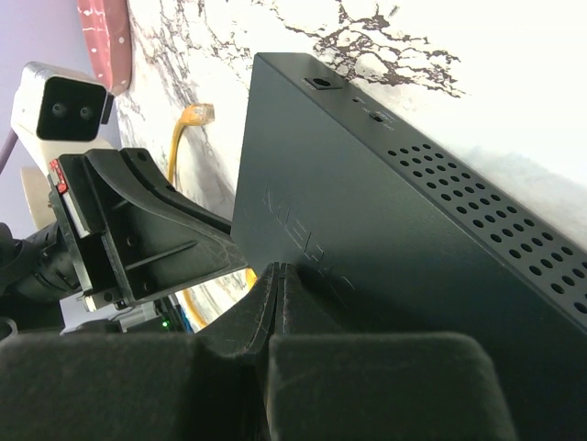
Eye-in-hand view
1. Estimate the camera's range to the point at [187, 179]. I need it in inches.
12.9 inches
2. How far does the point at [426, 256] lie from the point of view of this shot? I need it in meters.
0.089 meters
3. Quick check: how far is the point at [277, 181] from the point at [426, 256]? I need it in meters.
0.072 meters
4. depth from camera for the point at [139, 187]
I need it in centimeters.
22.5 centimeters
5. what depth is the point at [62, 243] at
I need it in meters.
0.234 meters
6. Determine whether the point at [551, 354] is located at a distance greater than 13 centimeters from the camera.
no
